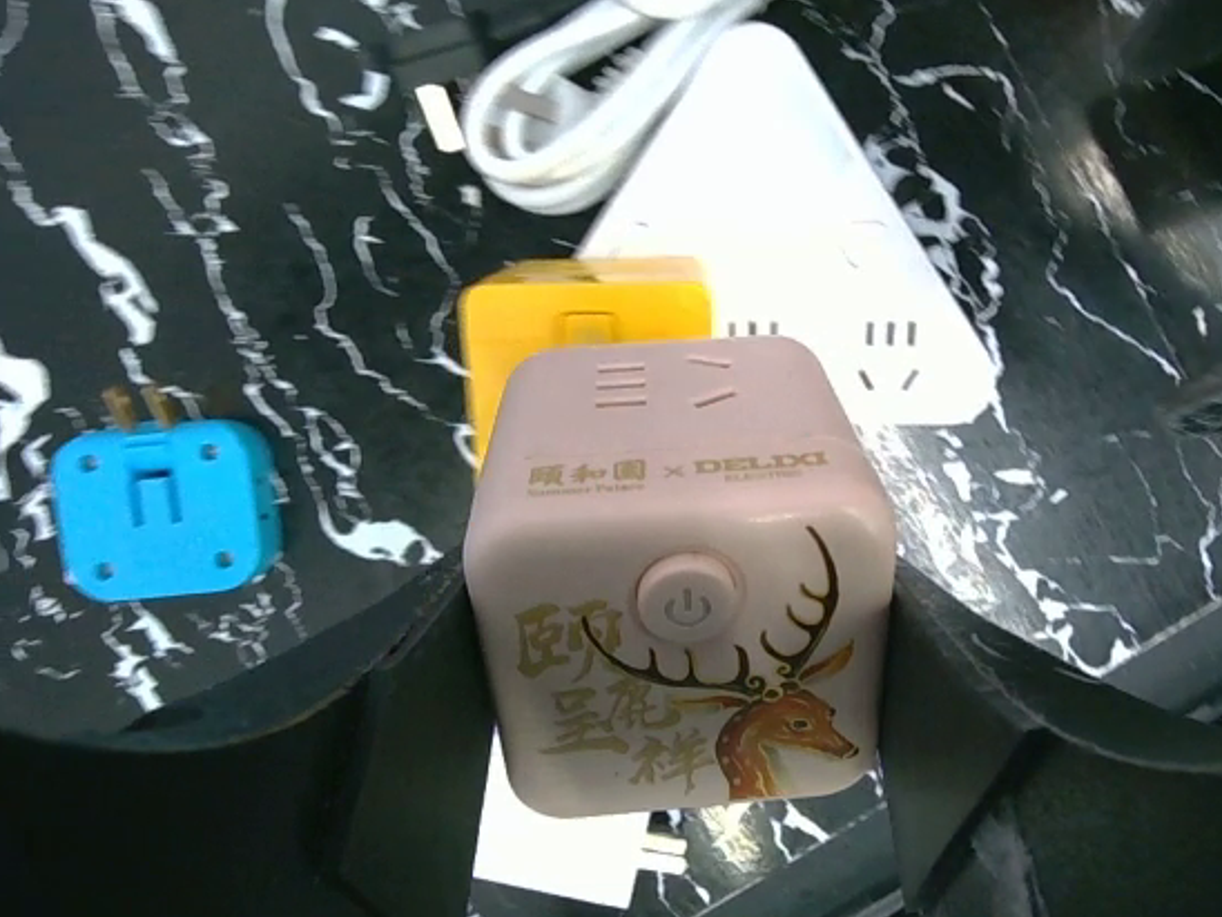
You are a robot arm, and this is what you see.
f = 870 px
For the power strip to get to the yellow cube adapter at 587,329, it must be dragged across the image to the left.
The blue plug is placed, relative to the pink cube adapter at 681,599, to the left in this shot.
the depth move for the pink cube adapter at 681,599 to reach the power strip, relative to the camera, is farther
